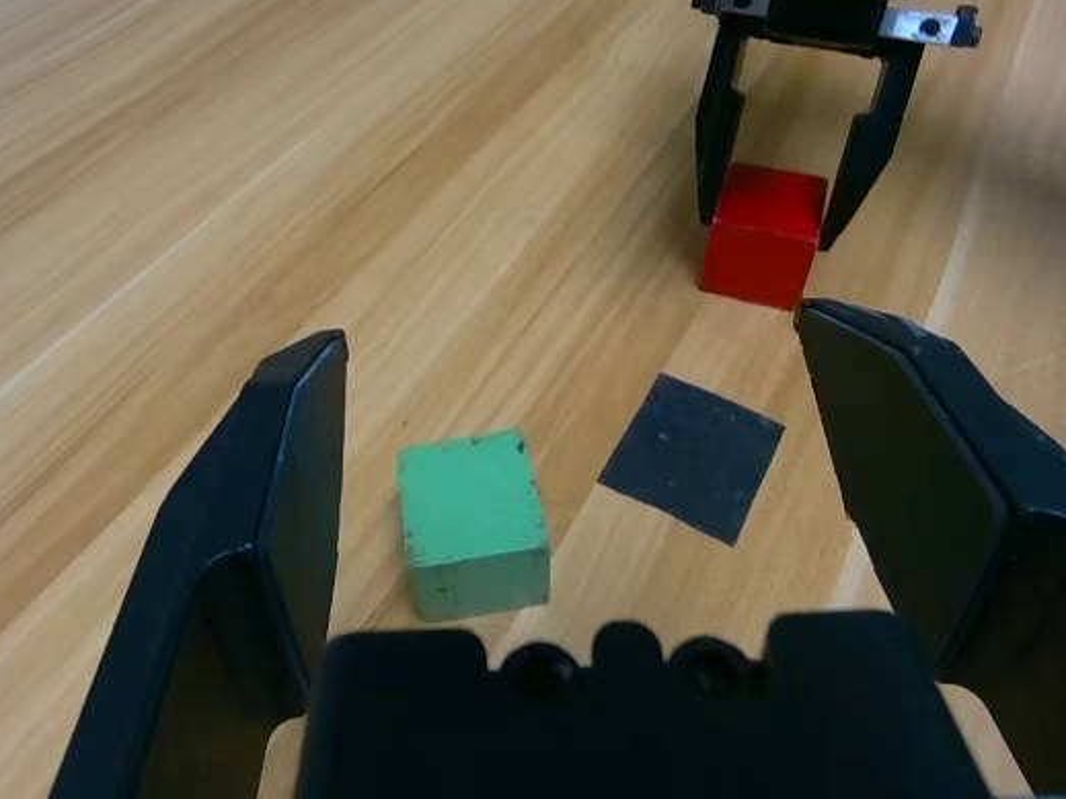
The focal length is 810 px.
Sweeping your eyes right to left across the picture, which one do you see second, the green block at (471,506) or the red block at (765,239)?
the green block
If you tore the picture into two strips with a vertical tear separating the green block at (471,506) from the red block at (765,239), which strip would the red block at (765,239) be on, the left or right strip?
right
